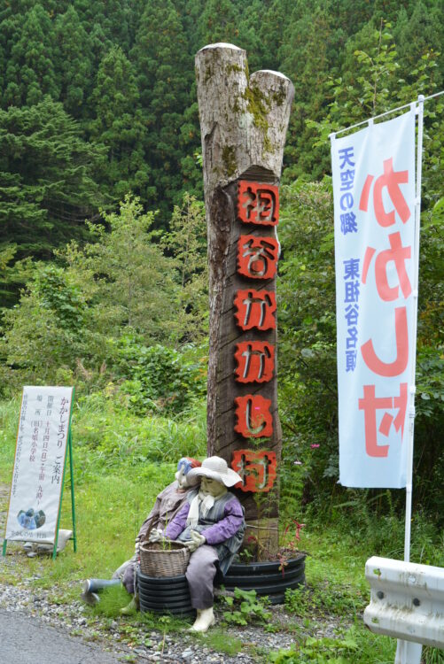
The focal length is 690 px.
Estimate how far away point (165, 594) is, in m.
4.20
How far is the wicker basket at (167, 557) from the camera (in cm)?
420.7
